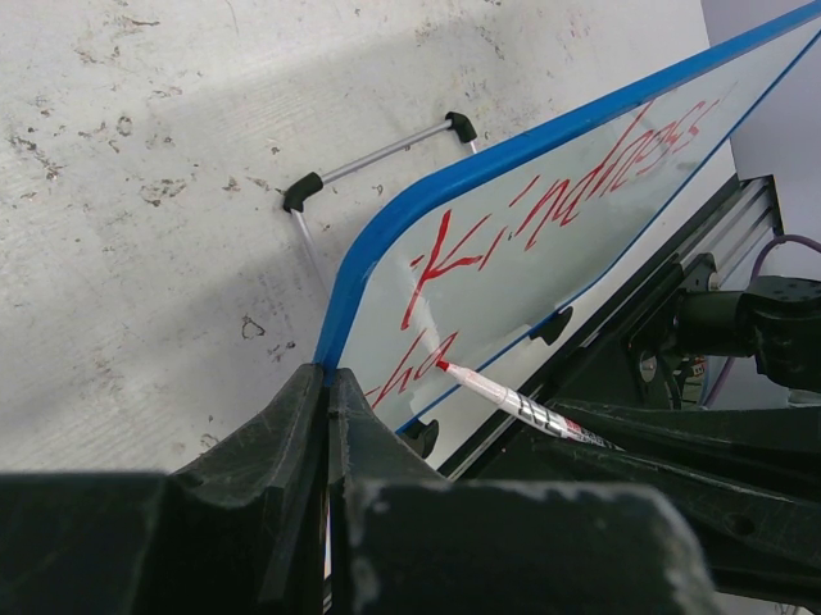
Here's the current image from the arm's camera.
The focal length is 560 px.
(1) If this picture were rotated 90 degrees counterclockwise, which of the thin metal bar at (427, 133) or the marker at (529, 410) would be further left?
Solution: the thin metal bar
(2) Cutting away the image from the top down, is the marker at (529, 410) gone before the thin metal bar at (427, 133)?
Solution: no
